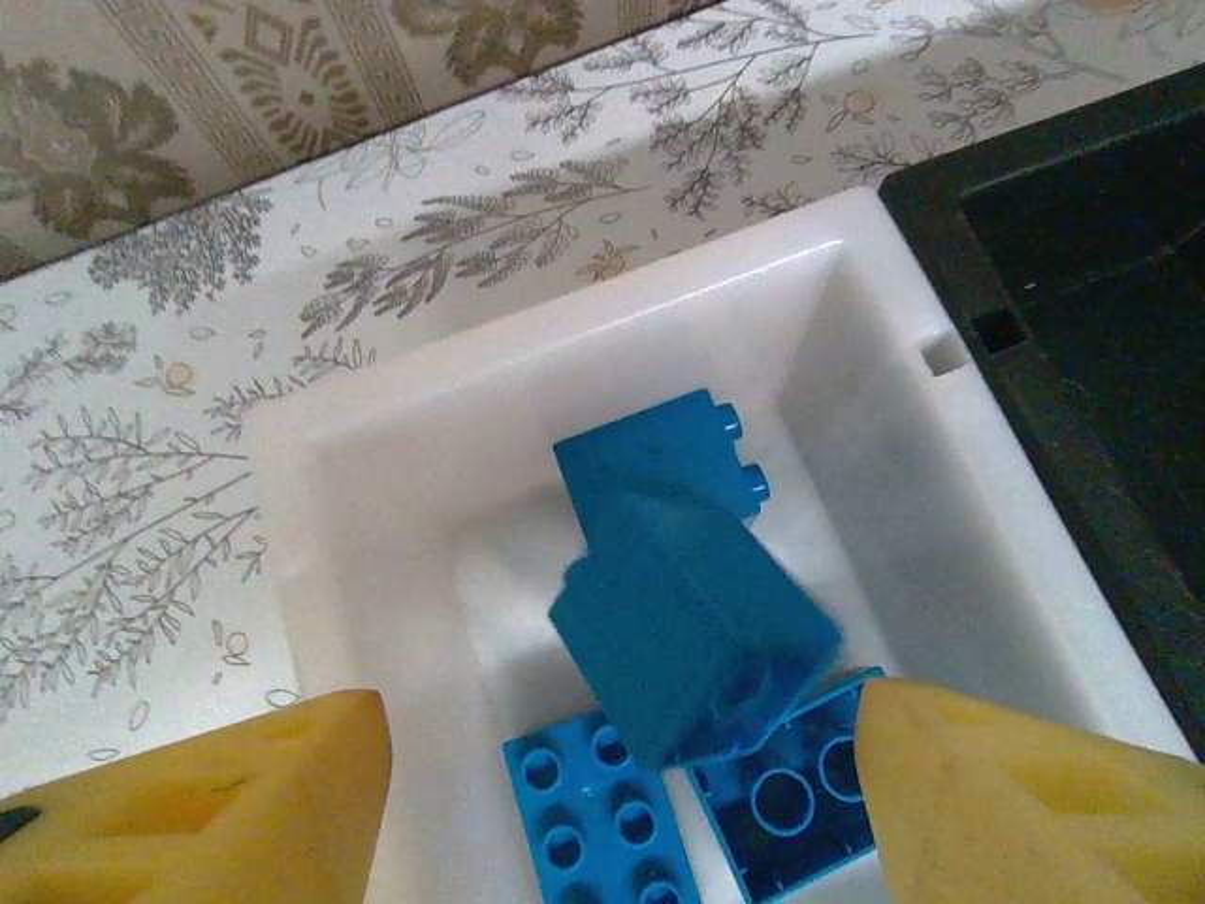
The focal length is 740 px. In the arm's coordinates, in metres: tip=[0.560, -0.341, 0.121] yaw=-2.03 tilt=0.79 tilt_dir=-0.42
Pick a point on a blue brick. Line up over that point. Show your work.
Blue brick: at (680, 443)
Spot straight below the gripper: (638, 714)
Offset right in the picture ≈ 0.011 m
Offset up in the picture ≈ 0.058 m
Picture right, in the arm's axes = (cos(yaw), sin(yaw)) = (cos(-2.03), sin(-2.03)) = (-0.443, -0.896)
Picture up, in the arm's axes = (-sin(yaw), cos(yaw)) = (0.896, -0.443)
Move = offset right × picture right + offset up × picture up = 0.011 × (-0.443, -0.896) + 0.058 × (0.896, -0.443) = (0.047, -0.036) m
Target = tip + move = (0.560, -0.341) + (0.047, -0.036) = (0.607, -0.377) m
Distance to move = √(0.047² + (-0.036)²) = 0.059 m
Lined up before moving (within 0.02 m)? 0.059 ≥ 0.02, so no
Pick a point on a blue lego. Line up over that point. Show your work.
Blue lego: at (605, 839)
Spot straight below the gripper: (638, 714)
Offset right in the picture ≈ -0.007 m
Offset up in the picture ≈ -0.025 m
Picture right, in the arm's axes = (cos(yaw), sin(yaw)) = (cos(-2.03), sin(-2.03)) = (-0.443, -0.896)
Picture up, in the arm's axes = (-sin(yaw), cos(yaw)) = (0.896, -0.443)
Move = offset right × picture right + offset up × picture up = -0.007 × (-0.443, -0.896) + (-0.025) × (0.896, -0.443) = (-0.019, 0.017) m
Target = tip + move = (0.560, -0.341) + (-0.019, 0.017) = (0.541, -0.324) m
Distance to move = √((-0.019)² + 0.017²) = 0.025 m
Lined up before moving (within 0.02 m)? 0.025 ≥ 0.02, so no
